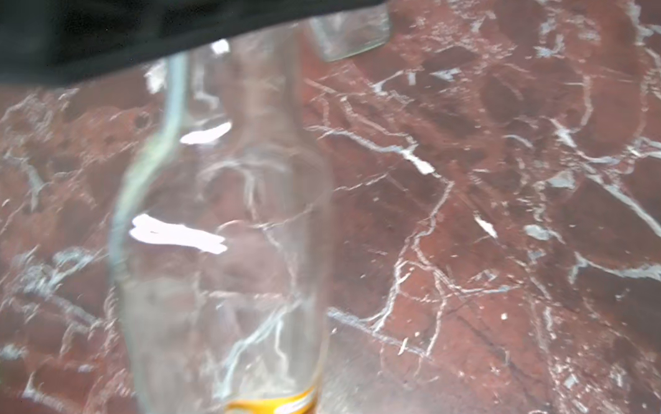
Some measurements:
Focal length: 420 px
Depth comparison between pixel (638,48) and pixel (36,242): which is farther? Answer: Pixel (36,242)
What is the distance between pixel (113,182) and pixel (36,242), measured point to point? Answer: About 6.9 cm
dist pixel (119,126) to pixel (17,105)? Answer: About 9.7 cm
Roughly how far is pixel (638,48) from pixel (528,166) in the actual scene? Answer: About 9.3 cm
What's the depth of pixel (592,111) in this frame? Answer: About 22.5 cm
How far does pixel (17,105) lie from the point of view of this shot? Answer: About 36.3 cm
Could you estimate how far pixel (528,166) is from the camera? Answer: About 23.1 cm
I'd like the distance from the camera to pixel (113,182). Answer: About 32.1 cm
